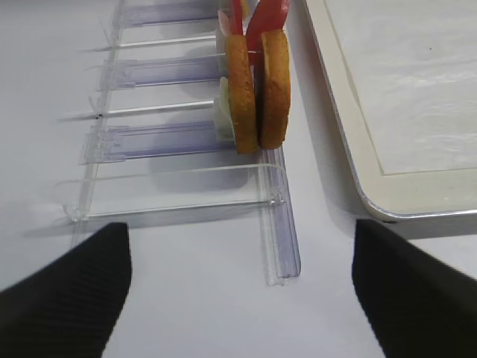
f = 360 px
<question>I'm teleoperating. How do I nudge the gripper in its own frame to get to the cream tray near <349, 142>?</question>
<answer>4.0 inches right, 1.4 inches down and 8.4 inches forward</answer>
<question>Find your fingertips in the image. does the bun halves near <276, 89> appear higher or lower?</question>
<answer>Higher</answer>
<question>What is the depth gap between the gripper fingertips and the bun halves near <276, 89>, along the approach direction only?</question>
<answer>6.2 inches</answer>
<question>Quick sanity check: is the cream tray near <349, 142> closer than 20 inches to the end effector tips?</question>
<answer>Yes</answer>
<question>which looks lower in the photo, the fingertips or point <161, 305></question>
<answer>Point <161, 305></answer>
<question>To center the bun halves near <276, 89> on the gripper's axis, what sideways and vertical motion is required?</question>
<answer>1.1 inches right and 0.9 inches up</answer>
